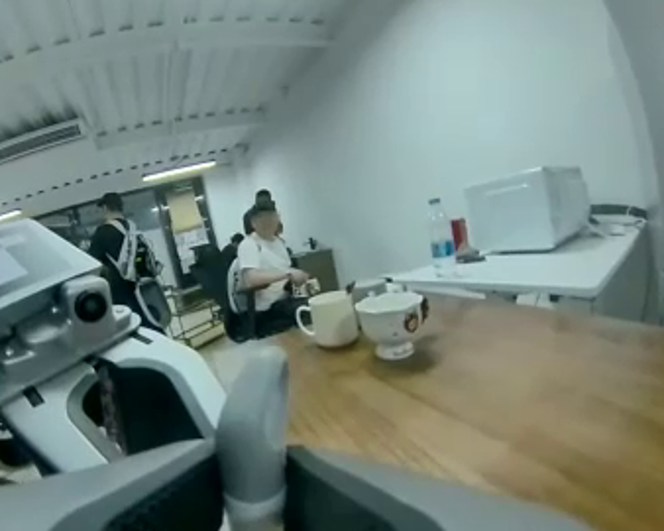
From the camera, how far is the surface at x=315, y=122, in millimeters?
3244 mm
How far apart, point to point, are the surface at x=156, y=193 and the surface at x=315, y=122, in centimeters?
285.1 cm
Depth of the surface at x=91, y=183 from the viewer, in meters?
3.848 m
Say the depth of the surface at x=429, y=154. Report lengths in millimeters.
2187 mm
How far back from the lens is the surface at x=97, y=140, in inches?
115.5 in
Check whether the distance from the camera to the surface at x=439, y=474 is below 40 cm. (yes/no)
Yes
